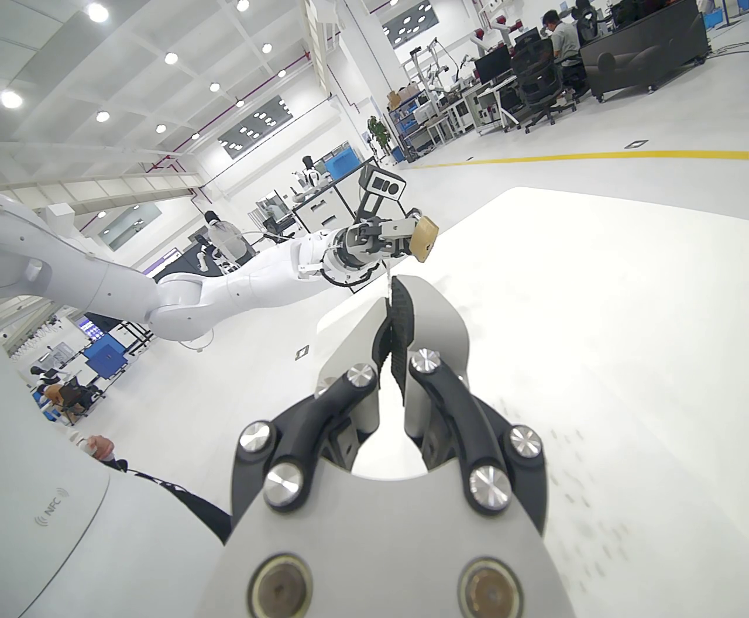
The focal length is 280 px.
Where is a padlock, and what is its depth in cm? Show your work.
Pixel: (423, 234)
Edge pixels: (415, 257), (430, 220)
Size in pixels = √((430 - 415)² + (257 - 220)²) = 40 px
Actual size ≈ 4.9 cm
Depth = focal length × actual size / size in pixels = 280 × 4.9 / 40 = 34.3 cm
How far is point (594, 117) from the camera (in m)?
2.881
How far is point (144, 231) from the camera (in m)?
5.554
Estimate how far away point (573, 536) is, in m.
0.168
